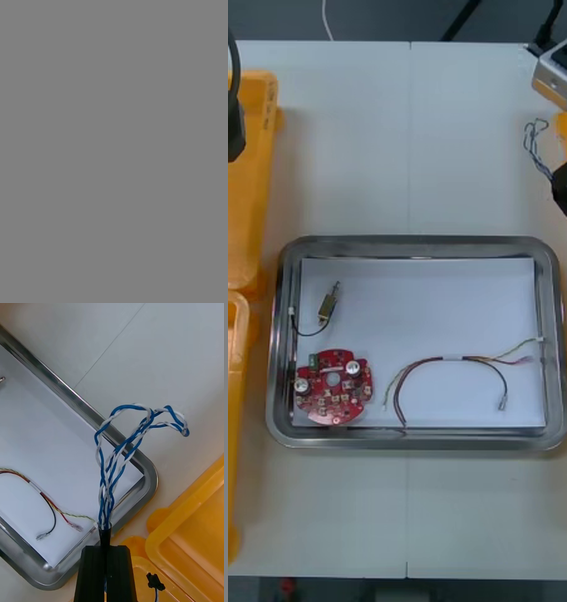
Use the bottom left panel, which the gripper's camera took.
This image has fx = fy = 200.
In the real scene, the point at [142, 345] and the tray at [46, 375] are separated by 0.138 metres, point to point.
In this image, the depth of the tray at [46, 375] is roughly 0.268 metres.
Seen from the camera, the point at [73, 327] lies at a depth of 0.284 metres.
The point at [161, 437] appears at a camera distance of 0.290 metres.
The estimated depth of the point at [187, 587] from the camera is 0.240 metres.
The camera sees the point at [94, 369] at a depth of 0.288 metres.
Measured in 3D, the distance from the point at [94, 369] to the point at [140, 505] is 0.201 metres.
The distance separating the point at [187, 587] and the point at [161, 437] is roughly 0.190 metres.
